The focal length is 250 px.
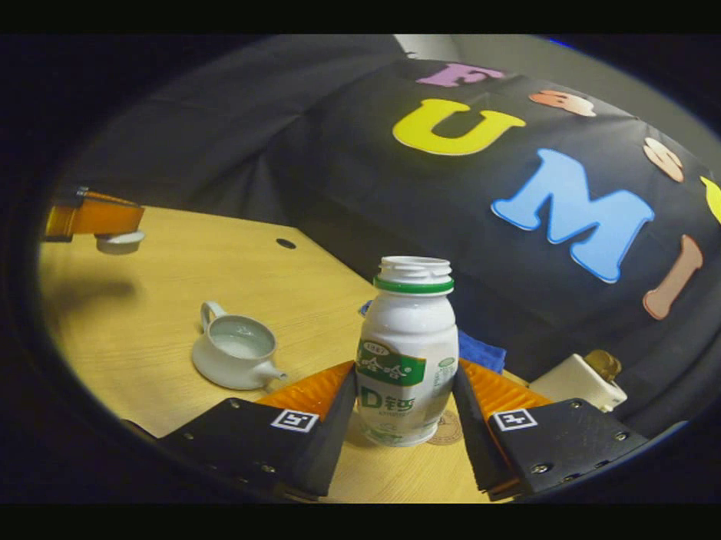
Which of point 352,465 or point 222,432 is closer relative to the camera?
point 222,432

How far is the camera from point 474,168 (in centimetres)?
53.7

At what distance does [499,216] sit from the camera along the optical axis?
49.9 cm

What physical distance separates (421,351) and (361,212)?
2.110ft

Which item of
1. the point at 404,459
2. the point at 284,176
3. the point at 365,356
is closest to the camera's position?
the point at 365,356

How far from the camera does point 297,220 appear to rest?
0.842 metres

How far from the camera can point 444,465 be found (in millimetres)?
166

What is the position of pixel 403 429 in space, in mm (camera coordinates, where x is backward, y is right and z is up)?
(-118, 22, -106)

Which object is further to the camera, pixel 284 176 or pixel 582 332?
pixel 284 176

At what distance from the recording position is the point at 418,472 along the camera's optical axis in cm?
15.3

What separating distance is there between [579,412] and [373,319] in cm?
10.5

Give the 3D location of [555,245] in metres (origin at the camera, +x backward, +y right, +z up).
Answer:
(-0.424, 0.413, 0.074)

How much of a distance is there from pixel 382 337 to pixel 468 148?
0.645m

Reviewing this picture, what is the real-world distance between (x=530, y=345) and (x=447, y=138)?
0.635 metres

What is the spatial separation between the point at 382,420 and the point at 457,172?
2.051 ft

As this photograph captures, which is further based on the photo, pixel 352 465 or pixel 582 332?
pixel 582 332

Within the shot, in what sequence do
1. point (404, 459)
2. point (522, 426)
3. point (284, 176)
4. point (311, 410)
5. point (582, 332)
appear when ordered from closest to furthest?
point (522, 426) → point (311, 410) → point (404, 459) → point (582, 332) → point (284, 176)

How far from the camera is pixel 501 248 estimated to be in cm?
49.4

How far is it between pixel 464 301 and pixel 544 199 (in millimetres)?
332

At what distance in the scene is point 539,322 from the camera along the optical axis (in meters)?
0.433

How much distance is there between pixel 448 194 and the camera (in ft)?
1.869

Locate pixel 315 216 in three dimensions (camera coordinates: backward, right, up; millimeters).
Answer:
(-797, -147, 198)

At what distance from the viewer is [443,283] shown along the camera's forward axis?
11.2 cm
